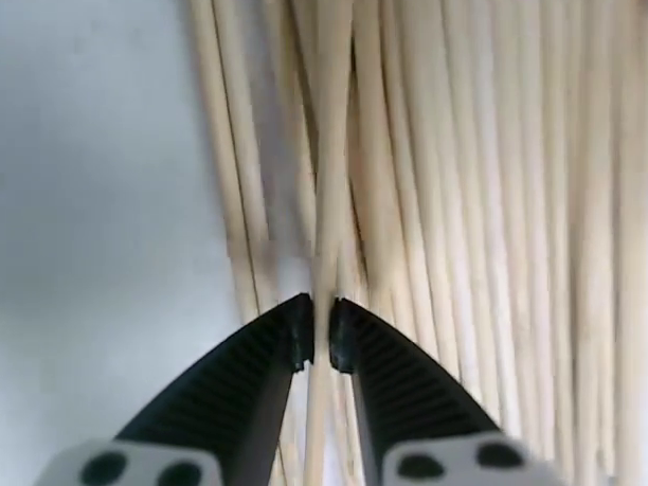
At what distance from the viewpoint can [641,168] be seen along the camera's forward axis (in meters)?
0.13

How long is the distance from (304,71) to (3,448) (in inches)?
6.04

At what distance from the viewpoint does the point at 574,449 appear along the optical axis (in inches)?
6.25

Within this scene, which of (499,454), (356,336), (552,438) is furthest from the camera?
(552,438)

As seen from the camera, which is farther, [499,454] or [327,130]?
[327,130]

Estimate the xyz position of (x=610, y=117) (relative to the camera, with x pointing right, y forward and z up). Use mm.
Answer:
(75, 123, 33)

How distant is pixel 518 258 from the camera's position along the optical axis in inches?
5.44

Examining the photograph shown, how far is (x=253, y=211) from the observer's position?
133 millimetres

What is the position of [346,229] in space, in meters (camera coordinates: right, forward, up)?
(0.006, 0.130, 0.004)

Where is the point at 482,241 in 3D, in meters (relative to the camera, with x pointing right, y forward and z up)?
(0.046, 0.137, 0.000)

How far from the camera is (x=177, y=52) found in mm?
121

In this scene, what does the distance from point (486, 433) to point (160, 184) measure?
10.0cm

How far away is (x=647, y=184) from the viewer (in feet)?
0.43

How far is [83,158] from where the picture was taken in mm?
129

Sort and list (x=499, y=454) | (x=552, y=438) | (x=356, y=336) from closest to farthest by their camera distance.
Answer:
(x=499, y=454) < (x=356, y=336) < (x=552, y=438)

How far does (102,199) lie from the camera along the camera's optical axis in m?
0.13

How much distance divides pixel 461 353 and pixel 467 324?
0.01 meters

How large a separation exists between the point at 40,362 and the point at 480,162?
143 millimetres

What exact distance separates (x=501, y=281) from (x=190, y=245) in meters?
0.09

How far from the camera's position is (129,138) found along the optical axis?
127 millimetres

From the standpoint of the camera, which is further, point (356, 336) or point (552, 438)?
point (552, 438)

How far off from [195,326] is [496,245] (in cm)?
9.2

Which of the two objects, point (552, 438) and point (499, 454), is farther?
point (552, 438)
